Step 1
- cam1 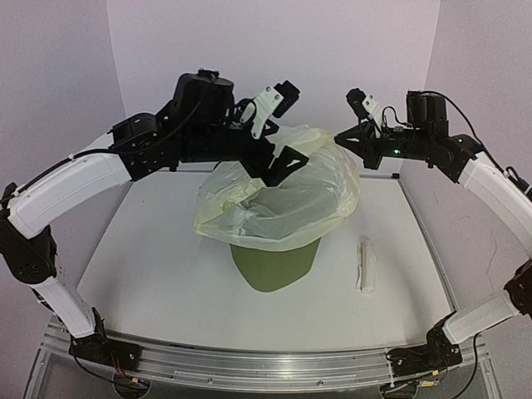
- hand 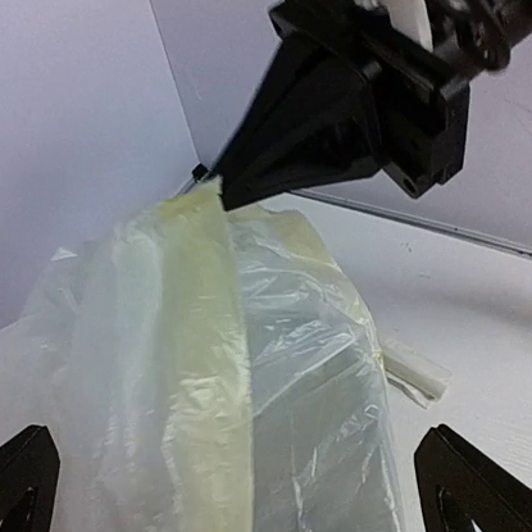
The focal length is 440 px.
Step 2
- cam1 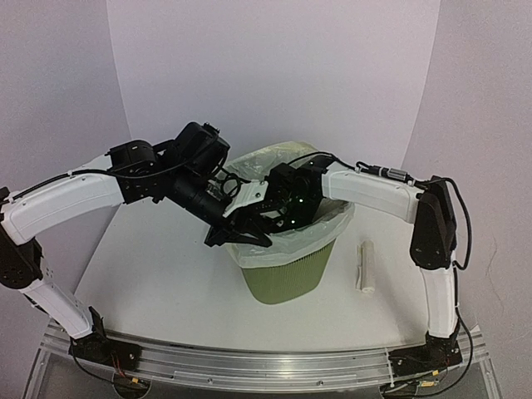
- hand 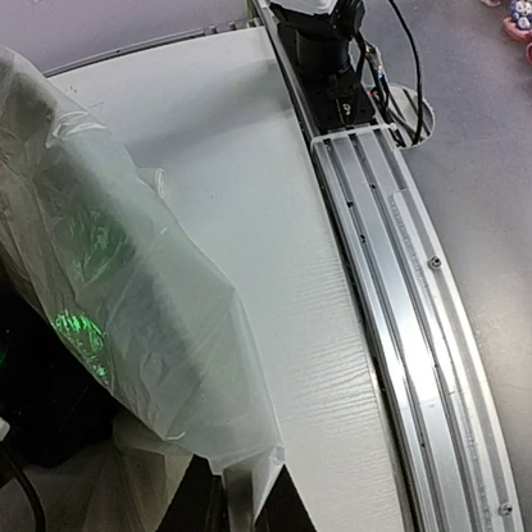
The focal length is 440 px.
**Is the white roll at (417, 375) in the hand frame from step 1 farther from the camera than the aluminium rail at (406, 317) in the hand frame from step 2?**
Yes.

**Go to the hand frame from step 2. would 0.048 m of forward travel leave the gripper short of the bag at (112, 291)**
No.

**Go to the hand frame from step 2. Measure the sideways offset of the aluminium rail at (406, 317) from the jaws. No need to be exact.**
0.15 m to the right.

